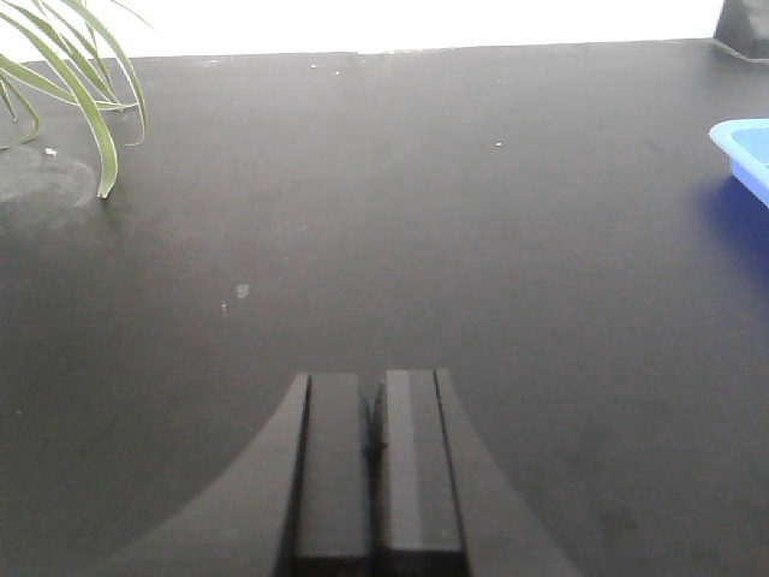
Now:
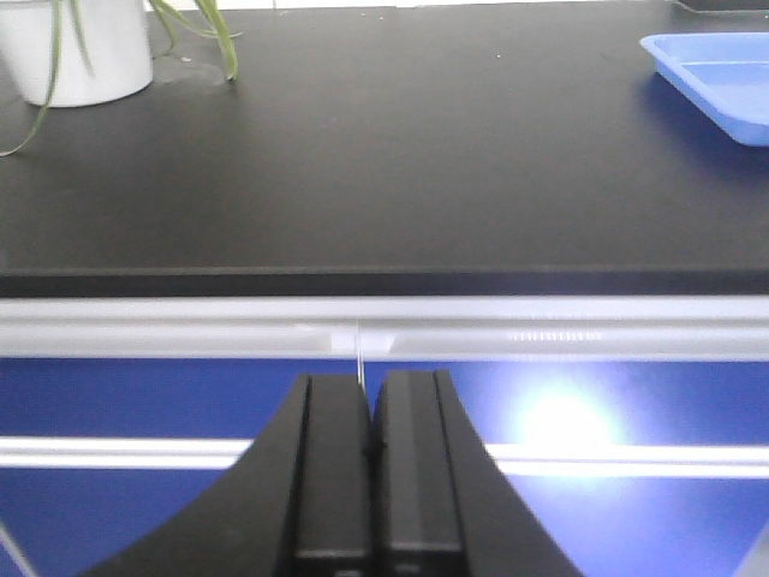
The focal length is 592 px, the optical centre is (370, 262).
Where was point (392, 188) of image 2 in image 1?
hidden
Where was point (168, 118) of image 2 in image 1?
out of view
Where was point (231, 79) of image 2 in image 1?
[105, 198]
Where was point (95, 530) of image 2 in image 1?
out of view
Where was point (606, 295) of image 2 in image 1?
out of view
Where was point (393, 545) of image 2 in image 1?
on the gripper
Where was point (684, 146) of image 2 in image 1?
out of view
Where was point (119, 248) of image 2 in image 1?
out of view
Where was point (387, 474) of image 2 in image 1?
on the gripper
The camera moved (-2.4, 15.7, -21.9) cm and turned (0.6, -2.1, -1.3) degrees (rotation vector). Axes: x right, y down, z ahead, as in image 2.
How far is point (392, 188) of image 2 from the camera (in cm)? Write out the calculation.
In image 1: hidden, so can't triangulate
Depth ≈ 46.0 cm
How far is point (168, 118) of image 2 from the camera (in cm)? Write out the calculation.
In image 1: out of view, so can't triangulate
Depth ≈ 58.7 cm
